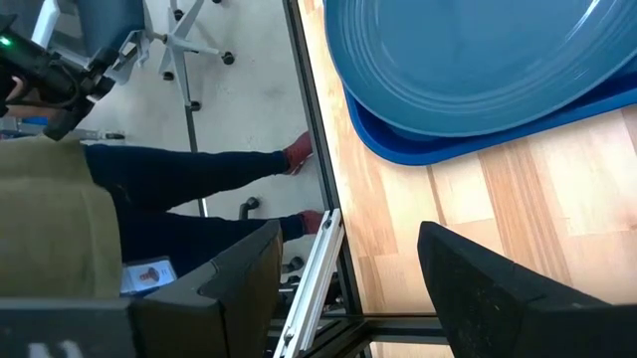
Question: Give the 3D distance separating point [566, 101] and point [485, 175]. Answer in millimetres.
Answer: Straight line: 75 mm.

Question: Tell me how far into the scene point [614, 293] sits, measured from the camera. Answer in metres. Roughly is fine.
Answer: That's 0.21 m.

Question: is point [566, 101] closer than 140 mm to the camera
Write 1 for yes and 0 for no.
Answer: 0

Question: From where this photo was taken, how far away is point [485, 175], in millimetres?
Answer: The camera is 261 mm from point [485, 175].

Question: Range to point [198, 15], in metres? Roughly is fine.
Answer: Around 2.13 m.

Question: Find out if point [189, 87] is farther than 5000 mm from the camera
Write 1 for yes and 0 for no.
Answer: 0

